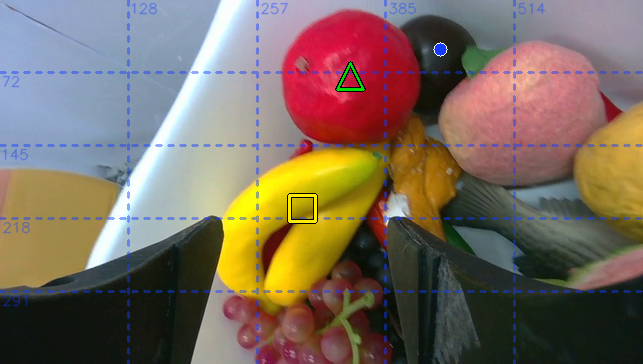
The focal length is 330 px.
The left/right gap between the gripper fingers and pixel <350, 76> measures 2.2 centimetres to the right.
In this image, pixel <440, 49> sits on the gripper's right.
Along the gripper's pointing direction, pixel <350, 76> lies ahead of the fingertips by 5.1 centimetres.
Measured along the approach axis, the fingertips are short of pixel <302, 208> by 3.1 centimetres.
